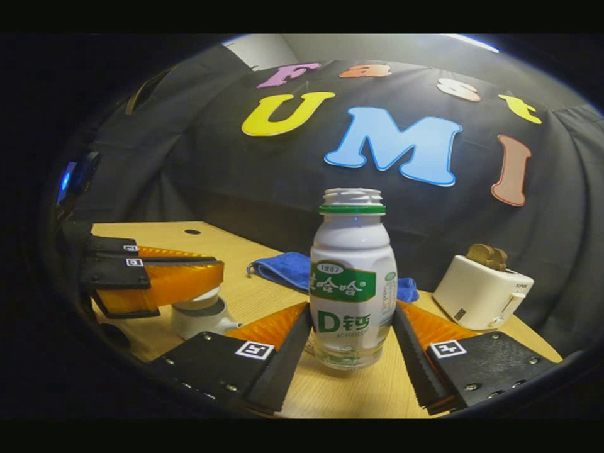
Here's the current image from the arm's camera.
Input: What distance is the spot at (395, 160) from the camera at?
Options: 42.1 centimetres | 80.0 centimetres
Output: 42.1 centimetres
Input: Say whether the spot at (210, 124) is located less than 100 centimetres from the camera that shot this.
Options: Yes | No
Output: Yes
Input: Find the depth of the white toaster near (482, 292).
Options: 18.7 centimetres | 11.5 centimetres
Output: 18.7 centimetres
